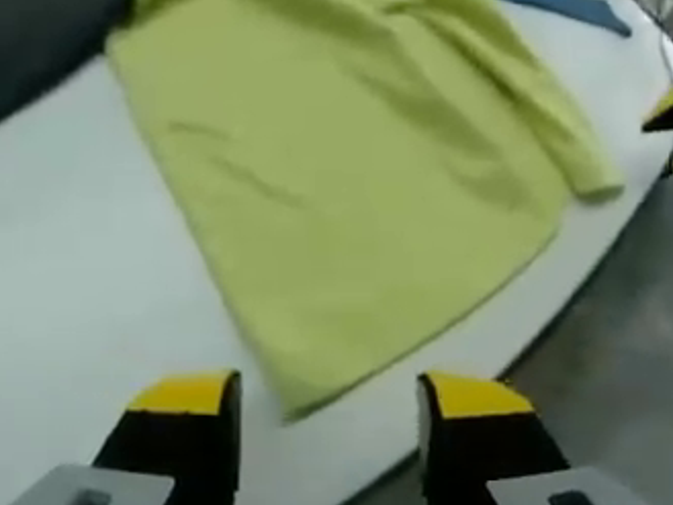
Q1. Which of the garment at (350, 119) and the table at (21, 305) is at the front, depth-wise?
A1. the table

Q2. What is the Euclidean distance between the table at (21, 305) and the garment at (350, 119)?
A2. 0.17 m

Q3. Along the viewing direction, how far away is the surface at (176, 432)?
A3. 0.08 m

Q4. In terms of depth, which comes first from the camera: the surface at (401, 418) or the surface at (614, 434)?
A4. the surface at (401, 418)

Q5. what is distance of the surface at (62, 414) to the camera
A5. 0.12 m

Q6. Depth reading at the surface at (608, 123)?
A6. 0.29 m

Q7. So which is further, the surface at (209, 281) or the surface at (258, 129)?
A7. the surface at (258, 129)

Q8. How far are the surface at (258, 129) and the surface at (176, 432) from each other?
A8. 0.14 m

